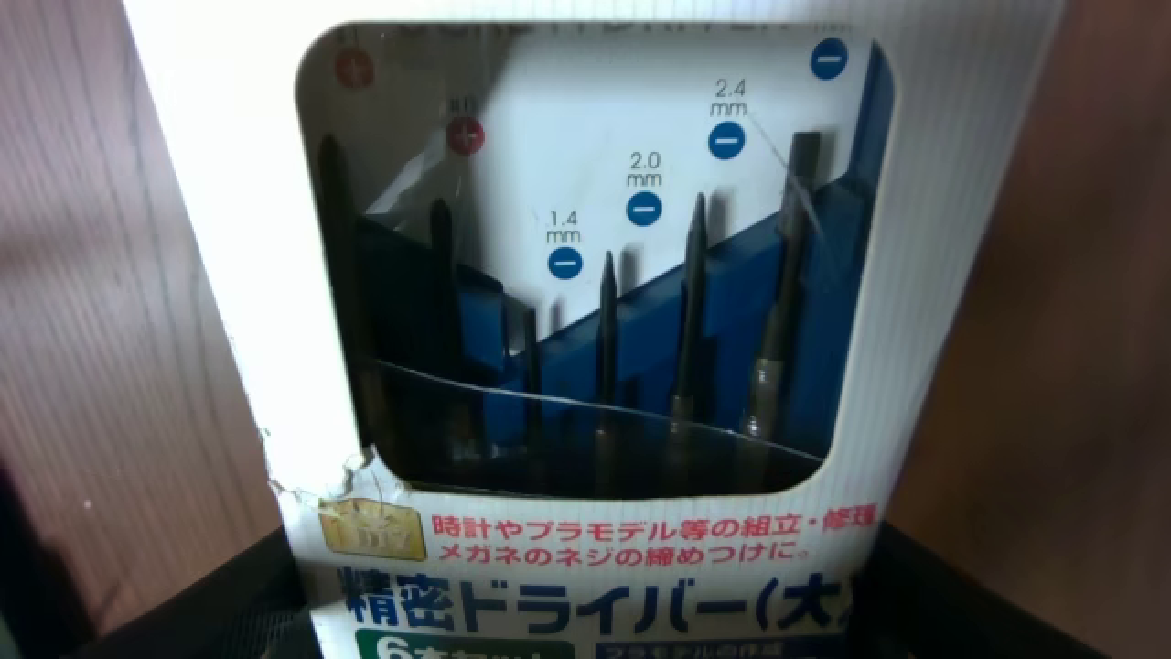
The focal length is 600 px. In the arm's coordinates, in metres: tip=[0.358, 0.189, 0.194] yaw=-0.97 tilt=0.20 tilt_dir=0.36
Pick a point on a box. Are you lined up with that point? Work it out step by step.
Box: pixel (648, 529)
Where the gripper would land: (578, 545)
Offset right in the image ≈ 0.007 m
Offset up in the image ≈ 0.016 m
Image right, in the arm's axes = (cos(yaw), sin(yaw)) = (cos(-0.97), sin(-0.97)) = (0.565, -0.825)
Image up, in the arm's axes = (-sin(yaw), cos(yaw)) = (0.825, 0.565)
Move = offset right * image right + offset up * image up = 0.007 * (0.565, -0.825) + 0.016 * (0.825, 0.565) = (0.017, 0.003) m
Goal = tip + move = (0.358, 0.189) + (0.017, 0.003) = (0.375, 0.192) m
Distance to move = sqrt(0.017^2 + 0.003^2) = 0.017 m
Lined up (within 0.02 m)? 0.017 < 0.02, so yes
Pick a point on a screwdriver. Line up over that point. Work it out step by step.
Screwdriver: pixel (698, 235)
Where the gripper would land: (578, 545)
Offset right in the image ≈ 0.014 m
Offset up in the image ≈ 0.050 m
Image right, in the arm's axes = (cos(yaw), sin(yaw)) = (cos(-0.97), sin(-0.97)) = (0.565, -0.825)
Image up, in the arm's axes = (-sin(yaw), cos(yaw)) = (0.825, 0.565)
Move = offset right * image right + offset up * image up = 0.014 * (0.565, -0.825) + 0.050 * (0.825, 0.565) = (0.049, 0.017) m
Goal = tip + move = (0.358, 0.189) + (0.049, 0.017) = (0.407, 0.206) m
Distance to move = sqrt(0.049^2 + 0.017^2) = 0.052 m
Lined up already (within 0.02 m)? 0.052 >= 0.02, so no
